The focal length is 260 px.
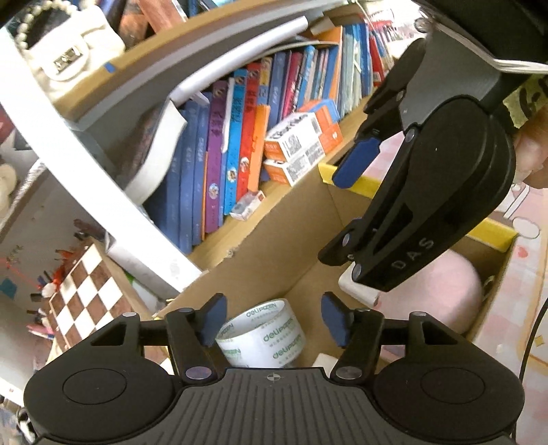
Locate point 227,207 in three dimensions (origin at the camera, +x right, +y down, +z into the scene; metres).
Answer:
(-0.075, -0.047, 0.403)

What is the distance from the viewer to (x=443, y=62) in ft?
0.223

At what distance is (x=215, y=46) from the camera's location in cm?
42.3

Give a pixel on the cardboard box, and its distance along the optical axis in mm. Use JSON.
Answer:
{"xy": [274, 246], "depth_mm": 273}

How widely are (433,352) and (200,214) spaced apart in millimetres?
367

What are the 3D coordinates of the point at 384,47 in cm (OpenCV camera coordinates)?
(29.1, -50.2, 49.4)

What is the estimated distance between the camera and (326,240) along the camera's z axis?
32.1 centimetres

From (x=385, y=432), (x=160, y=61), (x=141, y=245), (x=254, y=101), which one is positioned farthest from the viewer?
(x=254, y=101)

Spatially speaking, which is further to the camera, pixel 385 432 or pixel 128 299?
pixel 128 299

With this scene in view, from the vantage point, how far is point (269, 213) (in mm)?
255

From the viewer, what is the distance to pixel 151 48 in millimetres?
191

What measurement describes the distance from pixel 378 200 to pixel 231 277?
0.183m

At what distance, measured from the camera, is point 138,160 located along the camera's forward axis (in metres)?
0.266

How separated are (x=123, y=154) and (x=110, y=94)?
0.188 metres

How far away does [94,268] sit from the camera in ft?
0.891

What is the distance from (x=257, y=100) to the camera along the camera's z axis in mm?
367

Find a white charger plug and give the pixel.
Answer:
[356, 291]

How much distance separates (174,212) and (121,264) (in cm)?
11.1

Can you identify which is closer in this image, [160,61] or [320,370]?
[320,370]

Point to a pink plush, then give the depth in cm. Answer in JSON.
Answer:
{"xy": [455, 294], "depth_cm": 14.1}
